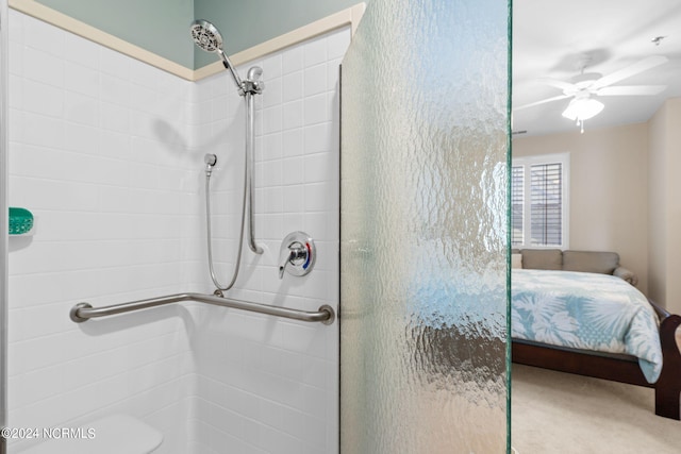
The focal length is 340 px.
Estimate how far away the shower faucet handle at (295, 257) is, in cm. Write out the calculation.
Edge pixels: (297, 231), (297, 277)
Real size ≈ 16.2 cm
Size in pixels = 277 - 231 = 46 px
Distance = focal length · real size / size in pixels = 340 · 16.2 / 46 = 119.7 cm
